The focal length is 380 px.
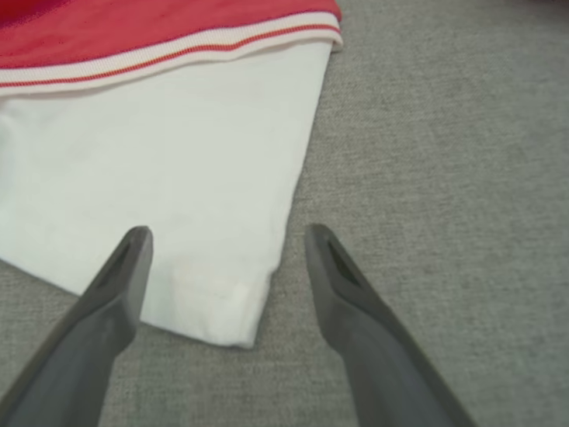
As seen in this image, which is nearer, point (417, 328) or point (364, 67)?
point (417, 328)

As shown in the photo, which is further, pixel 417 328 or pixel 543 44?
pixel 543 44

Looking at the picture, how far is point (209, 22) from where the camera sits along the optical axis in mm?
163

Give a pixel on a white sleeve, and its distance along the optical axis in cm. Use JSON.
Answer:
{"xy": [121, 169], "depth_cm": 13.2}

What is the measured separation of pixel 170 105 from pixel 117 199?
0.045 meters

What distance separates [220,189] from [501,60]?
12.0cm

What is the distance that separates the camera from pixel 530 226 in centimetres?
12.5

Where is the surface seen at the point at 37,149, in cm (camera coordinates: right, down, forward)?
(-9.5, -2.5, 13.3)

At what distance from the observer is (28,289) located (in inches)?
4.23

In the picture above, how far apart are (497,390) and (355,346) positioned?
49mm

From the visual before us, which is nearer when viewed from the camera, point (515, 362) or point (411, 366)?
point (411, 366)

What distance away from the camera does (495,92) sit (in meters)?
0.152

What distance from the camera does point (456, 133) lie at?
14.1 centimetres

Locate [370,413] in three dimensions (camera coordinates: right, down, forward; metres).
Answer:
(0.015, 0.036, 0.073)

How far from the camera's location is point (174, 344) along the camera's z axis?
0.103 metres

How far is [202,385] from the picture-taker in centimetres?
10.0

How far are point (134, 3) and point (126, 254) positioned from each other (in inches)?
5.58

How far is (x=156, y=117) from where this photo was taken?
14.4 centimetres
